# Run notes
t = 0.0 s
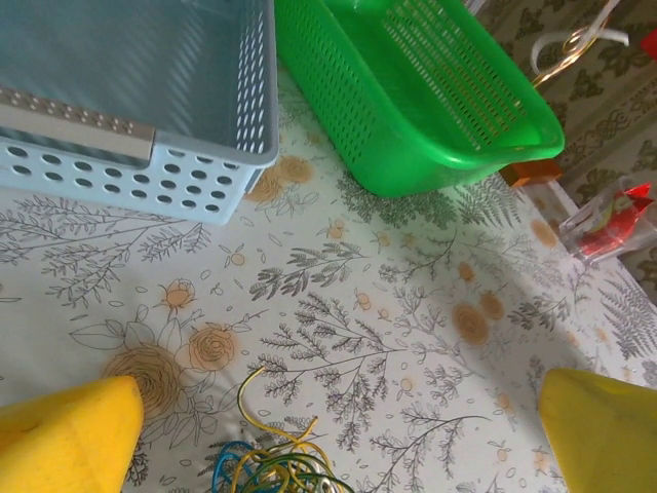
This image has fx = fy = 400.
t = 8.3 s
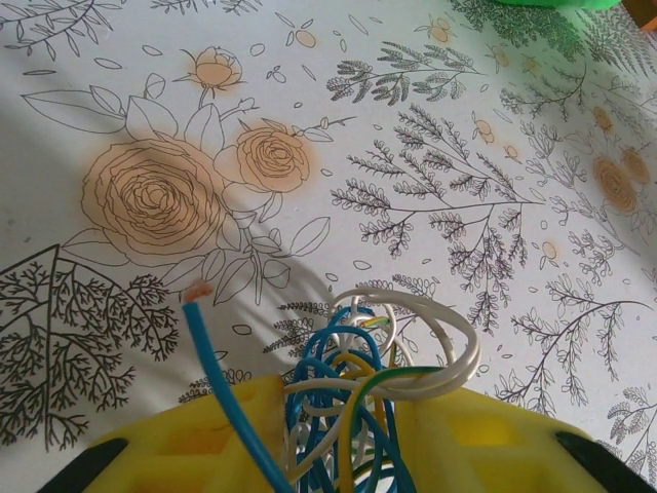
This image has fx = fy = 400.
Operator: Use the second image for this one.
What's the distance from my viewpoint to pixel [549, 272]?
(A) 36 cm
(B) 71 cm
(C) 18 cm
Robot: (C) 18 cm
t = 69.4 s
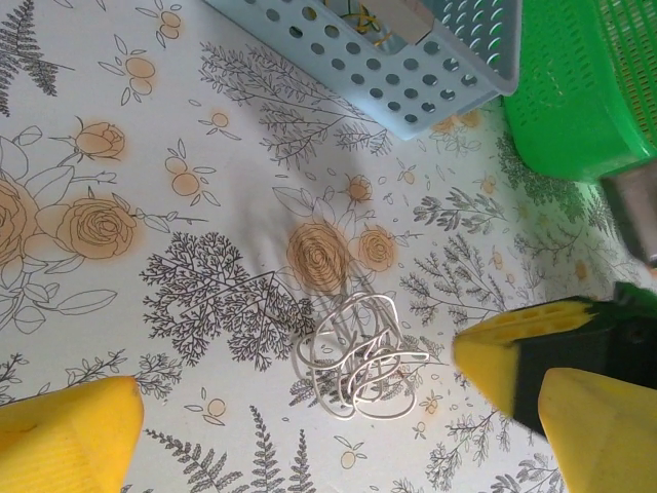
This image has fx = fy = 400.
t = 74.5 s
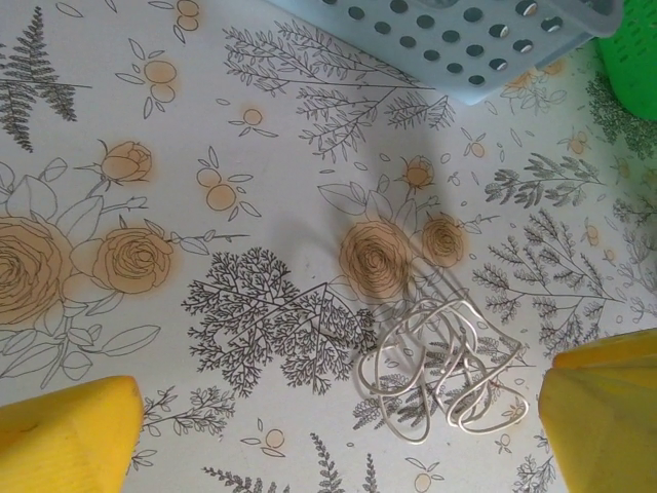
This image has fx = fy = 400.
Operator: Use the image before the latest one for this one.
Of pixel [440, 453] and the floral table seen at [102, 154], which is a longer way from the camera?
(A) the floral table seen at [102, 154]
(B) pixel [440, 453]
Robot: (B) pixel [440, 453]
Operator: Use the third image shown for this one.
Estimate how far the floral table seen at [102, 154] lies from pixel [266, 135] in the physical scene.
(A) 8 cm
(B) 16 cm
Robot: (A) 8 cm
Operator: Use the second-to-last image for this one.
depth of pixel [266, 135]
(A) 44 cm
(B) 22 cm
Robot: (B) 22 cm
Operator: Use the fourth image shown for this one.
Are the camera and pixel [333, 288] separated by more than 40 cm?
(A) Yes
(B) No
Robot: (B) No
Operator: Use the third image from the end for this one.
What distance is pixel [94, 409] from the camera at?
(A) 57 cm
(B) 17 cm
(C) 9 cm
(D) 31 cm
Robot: (C) 9 cm
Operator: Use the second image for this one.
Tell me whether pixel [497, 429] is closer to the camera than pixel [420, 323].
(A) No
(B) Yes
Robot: (B) Yes
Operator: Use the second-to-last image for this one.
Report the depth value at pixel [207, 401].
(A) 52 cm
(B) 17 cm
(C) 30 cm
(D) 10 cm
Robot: (B) 17 cm
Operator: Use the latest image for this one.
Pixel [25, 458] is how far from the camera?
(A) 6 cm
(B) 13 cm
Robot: (A) 6 cm
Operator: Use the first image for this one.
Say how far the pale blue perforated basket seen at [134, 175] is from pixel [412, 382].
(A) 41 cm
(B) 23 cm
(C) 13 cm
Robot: (B) 23 cm
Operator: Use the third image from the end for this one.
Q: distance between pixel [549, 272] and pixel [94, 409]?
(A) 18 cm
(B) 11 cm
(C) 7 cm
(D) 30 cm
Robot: (A) 18 cm
